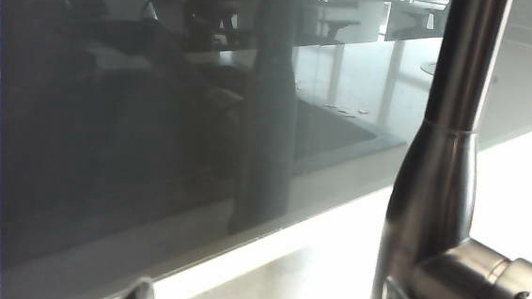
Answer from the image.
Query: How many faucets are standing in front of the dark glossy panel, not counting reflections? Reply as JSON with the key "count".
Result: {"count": 1}
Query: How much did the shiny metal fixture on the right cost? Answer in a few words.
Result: Can't tell from the photo.
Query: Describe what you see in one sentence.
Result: A shiny dark metal faucet stands on the right, in front of a dark glossy panel that reflects the room, with a bright white surface below.
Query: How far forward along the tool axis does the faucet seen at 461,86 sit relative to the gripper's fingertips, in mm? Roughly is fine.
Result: ~99 millimeters.
